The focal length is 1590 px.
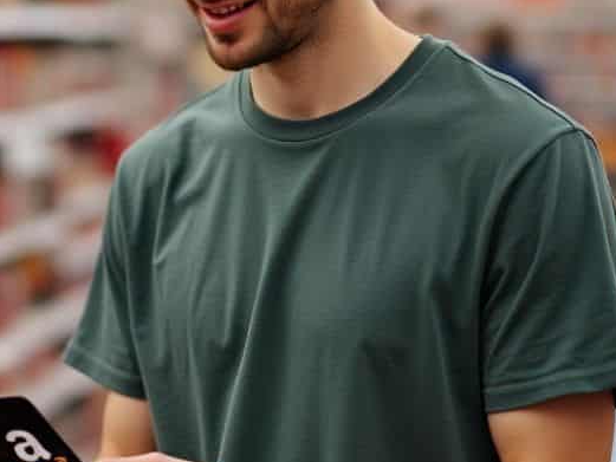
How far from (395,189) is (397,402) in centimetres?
23

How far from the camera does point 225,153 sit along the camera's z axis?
193 cm

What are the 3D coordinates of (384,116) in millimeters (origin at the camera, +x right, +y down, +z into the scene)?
(87, -131, 1815)

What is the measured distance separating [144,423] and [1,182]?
326 cm

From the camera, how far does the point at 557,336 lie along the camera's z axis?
170cm

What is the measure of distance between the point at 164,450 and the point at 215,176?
35 centimetres

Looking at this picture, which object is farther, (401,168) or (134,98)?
(134,98)

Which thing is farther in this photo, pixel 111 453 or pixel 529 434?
pixel 111 453

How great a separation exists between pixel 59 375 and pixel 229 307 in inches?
171

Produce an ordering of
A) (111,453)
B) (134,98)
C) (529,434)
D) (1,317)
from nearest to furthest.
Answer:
(529,434) → (111,453) → (1,317) → (134,98)

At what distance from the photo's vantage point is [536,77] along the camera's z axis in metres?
9.55

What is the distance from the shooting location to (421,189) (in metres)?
1.77

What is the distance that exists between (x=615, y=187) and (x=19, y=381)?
49.4ft

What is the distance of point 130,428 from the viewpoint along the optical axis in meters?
2.04

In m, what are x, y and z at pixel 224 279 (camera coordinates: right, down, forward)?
(-0.10, 0.06, 1.87)

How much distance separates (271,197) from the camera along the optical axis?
1858mm

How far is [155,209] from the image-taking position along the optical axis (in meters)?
2.00

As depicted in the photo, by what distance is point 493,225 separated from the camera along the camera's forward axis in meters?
1.74

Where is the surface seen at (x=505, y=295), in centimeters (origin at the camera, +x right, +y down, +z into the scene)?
(21, 7, 174)

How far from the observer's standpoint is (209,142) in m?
1.96

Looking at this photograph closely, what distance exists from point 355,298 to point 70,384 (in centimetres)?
450

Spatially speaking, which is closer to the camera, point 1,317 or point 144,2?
point 1,317

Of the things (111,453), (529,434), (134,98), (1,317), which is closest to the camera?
(529,434)
